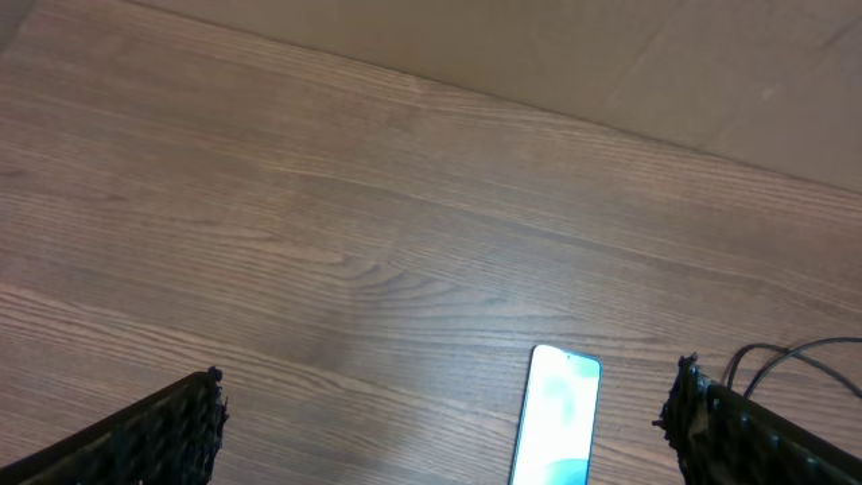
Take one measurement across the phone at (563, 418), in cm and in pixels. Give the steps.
True span ≈ 7.9 cm
Opposite edges: (520, 413), (595, 423)
Span in the image = √((595 - 520)² + (423 - 413)²) = 76 px
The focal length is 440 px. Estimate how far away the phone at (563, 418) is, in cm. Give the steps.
Depth = focal length × true span / span in the image = 440 × 7.9 / 76 = 45.7 cm
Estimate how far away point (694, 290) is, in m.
0.51
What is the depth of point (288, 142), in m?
0.53
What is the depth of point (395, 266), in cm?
49.2
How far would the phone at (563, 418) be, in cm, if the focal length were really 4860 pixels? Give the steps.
Depth = focal length × true span / span in the image = 4860 × 7.9 / 76 = 505.2 cm
